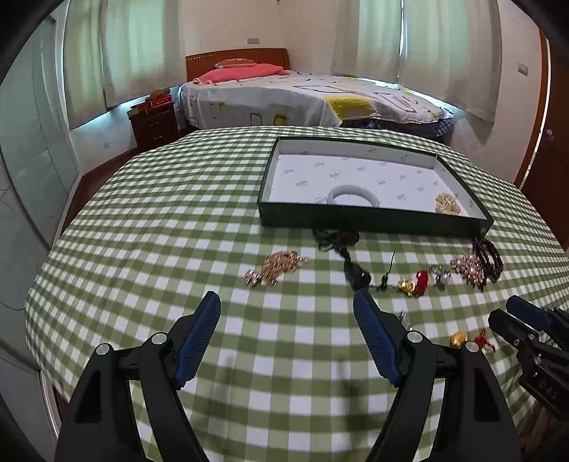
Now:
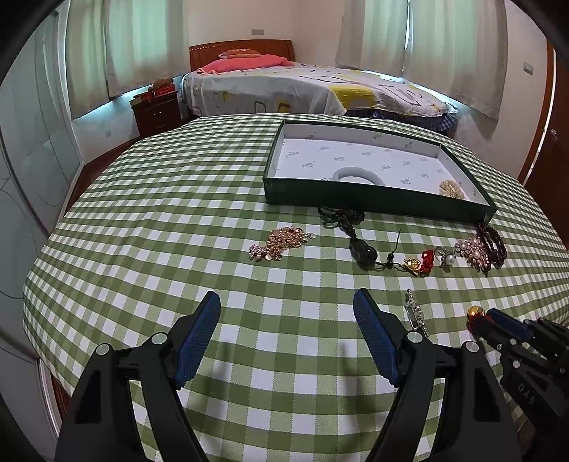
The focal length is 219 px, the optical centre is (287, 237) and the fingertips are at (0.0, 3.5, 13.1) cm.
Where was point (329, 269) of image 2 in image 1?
[324, 293]
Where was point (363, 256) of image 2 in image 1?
[357, 280]
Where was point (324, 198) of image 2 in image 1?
[319, 219]
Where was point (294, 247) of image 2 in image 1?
[289, 271]
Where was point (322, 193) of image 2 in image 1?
[317, 214]
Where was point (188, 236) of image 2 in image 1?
[185, 260]
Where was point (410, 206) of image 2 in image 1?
[405, 225]
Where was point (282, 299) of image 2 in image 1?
[278, 325]
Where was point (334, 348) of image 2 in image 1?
[328, 370]
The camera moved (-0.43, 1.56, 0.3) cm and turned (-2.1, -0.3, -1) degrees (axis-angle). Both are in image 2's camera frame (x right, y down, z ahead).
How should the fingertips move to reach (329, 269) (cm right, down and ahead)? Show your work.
Match in image 1: (324, 293)
Lens distortion: too large to triangulate
Depth by eye ~ 18.5 cm
Right of the camera ~ 3.7 cm
Down from the camera ~ 2.7 cm
From the fingertips = (right, down, depth) - fingertips = (3.7, 2.7, 18.5) - (0.0, 3.5, 13.1) = (3.7, -0.8, 5.4) cm
Would the fingertips close on that exact spot? no
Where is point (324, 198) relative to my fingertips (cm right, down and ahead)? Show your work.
Match in image 1: (319, 219)
Lens distortion: too large to triangulate
Depth by eye ~ 23.1 cm
Right of the camera ~ 4.1 cm
Down from the camera ~ -4.2 cm
From the fingertips = (right, down, depth) - fingertips = (4.1, -4.2, 23.1) - (0.0, 3.5, 13.1) = (4.1, -7.7, 10.0) cm
Would the fingertips close on that exact spot? no
